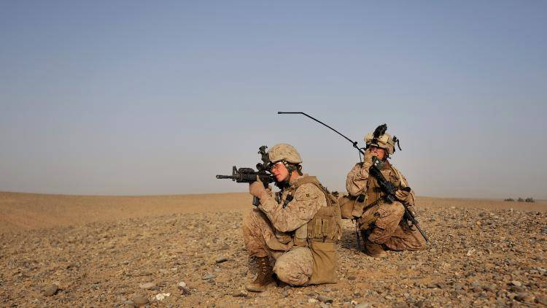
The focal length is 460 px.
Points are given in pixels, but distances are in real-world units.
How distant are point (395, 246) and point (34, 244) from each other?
34.0 feet

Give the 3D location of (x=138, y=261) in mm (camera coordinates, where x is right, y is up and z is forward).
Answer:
(-2920, -2322, 9953)

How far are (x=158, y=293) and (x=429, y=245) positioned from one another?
4.98m

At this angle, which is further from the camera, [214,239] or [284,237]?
[214,239]

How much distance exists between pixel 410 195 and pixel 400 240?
93 centimetres

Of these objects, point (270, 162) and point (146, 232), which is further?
point (146, 232)

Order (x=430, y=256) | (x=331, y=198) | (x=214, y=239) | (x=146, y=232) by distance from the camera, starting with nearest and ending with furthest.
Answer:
(x=331, y=198) < (x=430, y=256) < (x=214, y=239) < (x=146, y=232)

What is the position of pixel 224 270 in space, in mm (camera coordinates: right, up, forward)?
(-863, -2071, 8211)

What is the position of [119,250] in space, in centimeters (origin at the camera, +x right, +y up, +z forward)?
(-380, -238, 1137)

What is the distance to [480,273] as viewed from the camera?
259 inches

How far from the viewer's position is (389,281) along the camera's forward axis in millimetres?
6539

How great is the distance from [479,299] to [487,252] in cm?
271

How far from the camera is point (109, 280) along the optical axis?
855 centimetres

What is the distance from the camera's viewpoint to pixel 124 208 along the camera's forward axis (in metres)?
24.5

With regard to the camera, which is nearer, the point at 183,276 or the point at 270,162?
the point at 270,162

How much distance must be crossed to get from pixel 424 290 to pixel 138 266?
19.5ft

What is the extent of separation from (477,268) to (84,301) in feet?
19.6

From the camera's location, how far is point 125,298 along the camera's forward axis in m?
7.03

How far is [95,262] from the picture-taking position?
1045 centimetres

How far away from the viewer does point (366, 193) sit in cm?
816

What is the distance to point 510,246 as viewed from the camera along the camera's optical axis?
8.11 metres

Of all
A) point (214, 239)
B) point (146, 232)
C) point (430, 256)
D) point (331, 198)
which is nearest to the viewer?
point (331, 198)

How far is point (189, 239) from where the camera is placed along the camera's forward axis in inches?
451
